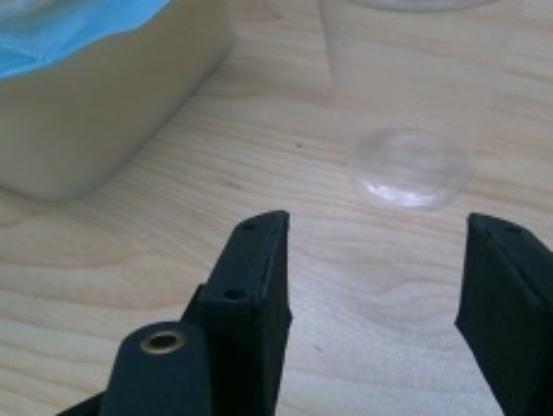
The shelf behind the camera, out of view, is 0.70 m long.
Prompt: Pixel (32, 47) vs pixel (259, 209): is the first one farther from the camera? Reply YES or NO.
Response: NO.

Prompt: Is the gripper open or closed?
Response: Open

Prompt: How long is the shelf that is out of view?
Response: 0.70 m

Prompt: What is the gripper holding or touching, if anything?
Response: The gripper isn't holding anything.

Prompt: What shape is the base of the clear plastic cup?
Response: Round

